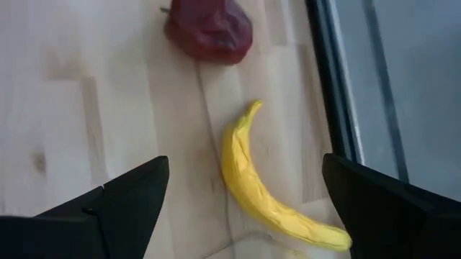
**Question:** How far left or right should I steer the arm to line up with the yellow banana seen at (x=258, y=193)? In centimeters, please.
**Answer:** 1.3 centimeters to the right

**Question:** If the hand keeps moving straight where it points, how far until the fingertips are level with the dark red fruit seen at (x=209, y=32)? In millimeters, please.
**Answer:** approximately 100 millimeters

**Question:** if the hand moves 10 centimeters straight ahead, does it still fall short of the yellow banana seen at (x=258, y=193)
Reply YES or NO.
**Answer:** NO

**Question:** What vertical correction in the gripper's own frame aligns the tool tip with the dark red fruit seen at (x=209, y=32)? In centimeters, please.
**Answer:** 6.1 centimeters up

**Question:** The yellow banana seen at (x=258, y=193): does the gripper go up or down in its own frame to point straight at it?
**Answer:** down

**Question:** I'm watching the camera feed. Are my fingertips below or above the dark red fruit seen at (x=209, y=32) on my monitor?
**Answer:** below

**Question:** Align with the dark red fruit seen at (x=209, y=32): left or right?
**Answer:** left

